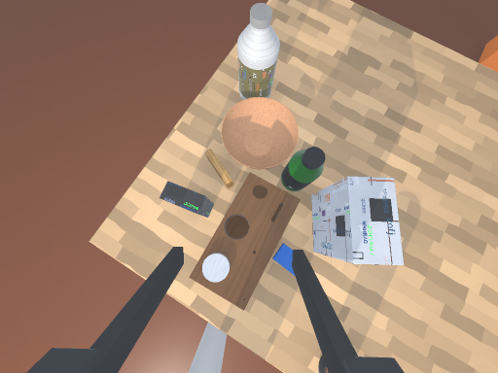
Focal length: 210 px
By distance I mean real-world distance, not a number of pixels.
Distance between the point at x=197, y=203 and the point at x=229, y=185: 3in
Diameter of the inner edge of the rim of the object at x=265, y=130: 5in
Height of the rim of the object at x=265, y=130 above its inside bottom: 2in
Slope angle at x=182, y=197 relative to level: 0°
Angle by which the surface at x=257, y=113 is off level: 47°
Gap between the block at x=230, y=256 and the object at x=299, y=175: 1in
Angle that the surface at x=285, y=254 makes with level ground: 0°
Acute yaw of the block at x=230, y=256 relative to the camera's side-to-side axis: 61°
